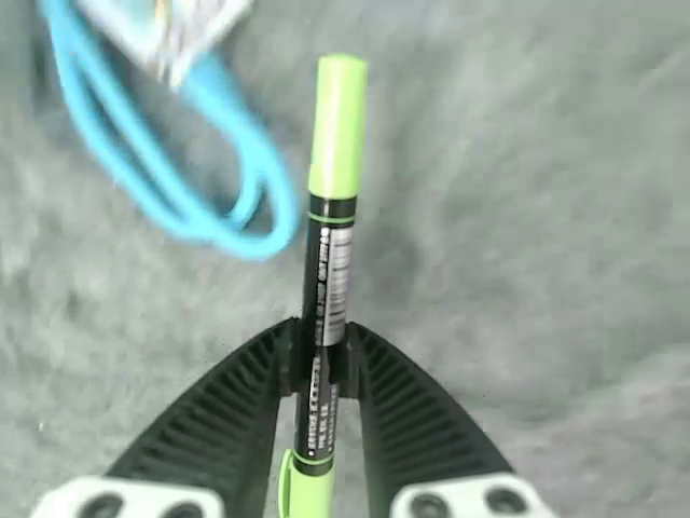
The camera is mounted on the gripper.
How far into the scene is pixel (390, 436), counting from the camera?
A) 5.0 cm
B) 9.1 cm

B

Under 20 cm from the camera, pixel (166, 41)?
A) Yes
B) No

A

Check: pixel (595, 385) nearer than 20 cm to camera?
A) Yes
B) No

A

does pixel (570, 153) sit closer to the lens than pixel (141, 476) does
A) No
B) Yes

A

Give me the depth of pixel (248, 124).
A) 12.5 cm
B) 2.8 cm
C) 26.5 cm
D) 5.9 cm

A

